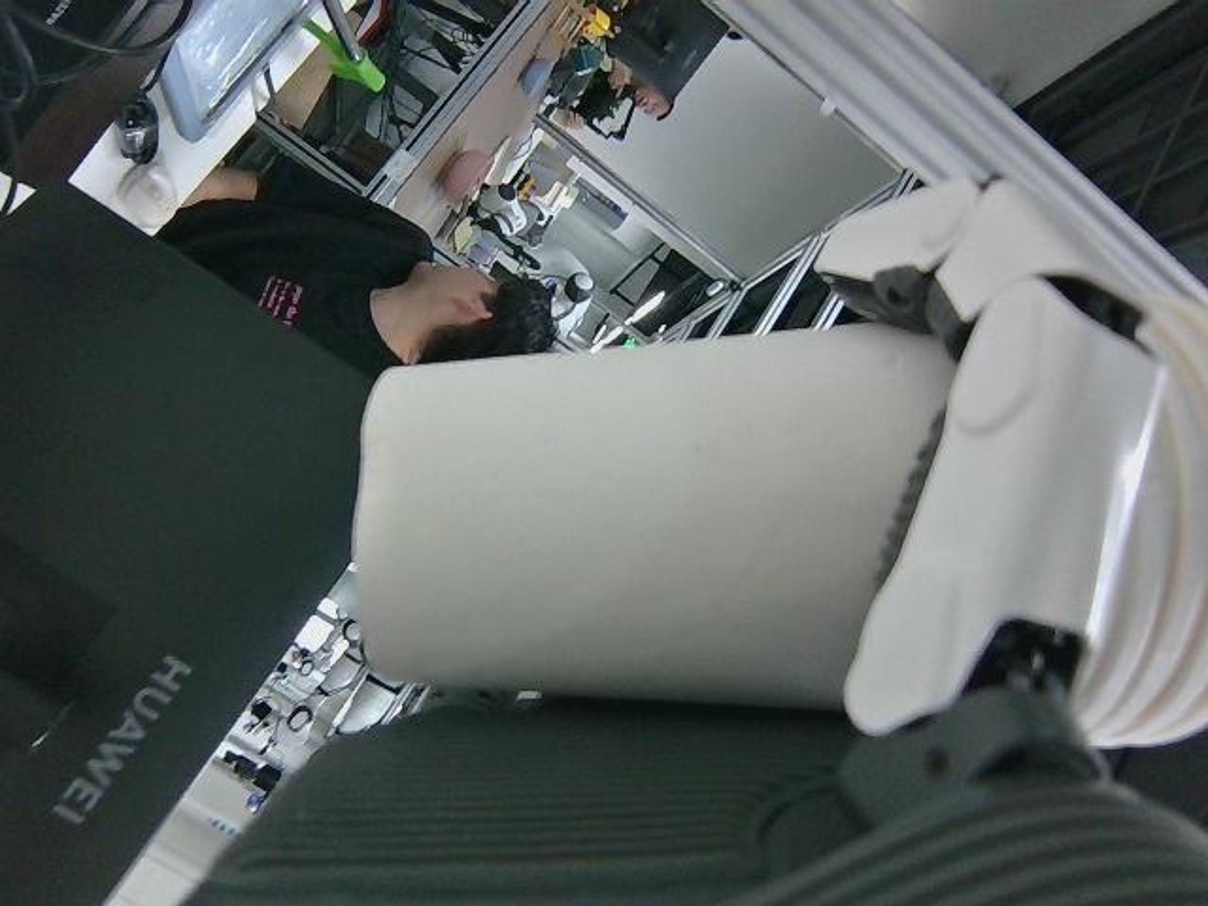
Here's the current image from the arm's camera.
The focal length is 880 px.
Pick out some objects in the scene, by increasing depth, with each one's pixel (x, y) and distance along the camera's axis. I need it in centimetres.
- black Huawei monitor: [180, 463]; 56.2 cm
- black cable: [8, 138]; 61.1 cm
- black cable: [93, 61]; 66.7 cm
- white round object: [148, 195]; 100.4 cm

